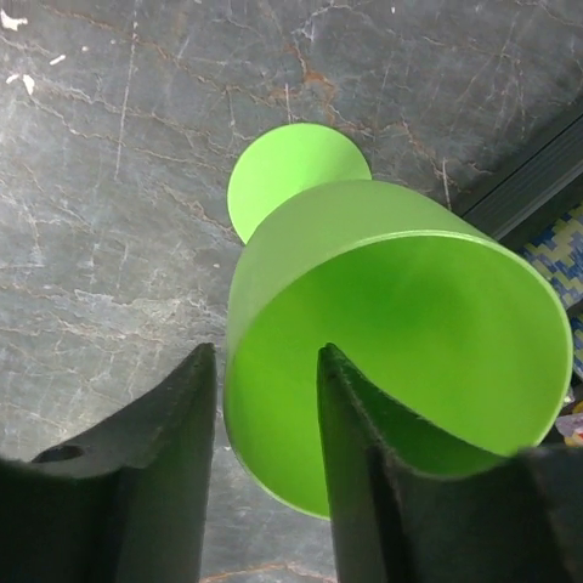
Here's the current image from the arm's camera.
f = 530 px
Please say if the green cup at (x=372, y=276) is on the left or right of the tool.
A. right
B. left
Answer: A
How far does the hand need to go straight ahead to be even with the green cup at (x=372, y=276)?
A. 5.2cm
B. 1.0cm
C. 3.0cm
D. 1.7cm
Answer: A
